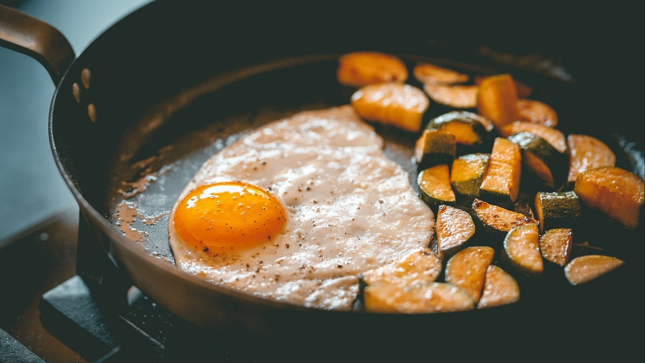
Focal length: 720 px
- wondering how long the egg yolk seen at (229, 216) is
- 42 millimeters
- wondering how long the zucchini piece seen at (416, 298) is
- 35 millimeters
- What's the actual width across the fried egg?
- 98 millimeters
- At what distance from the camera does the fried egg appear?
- 285 millimeters
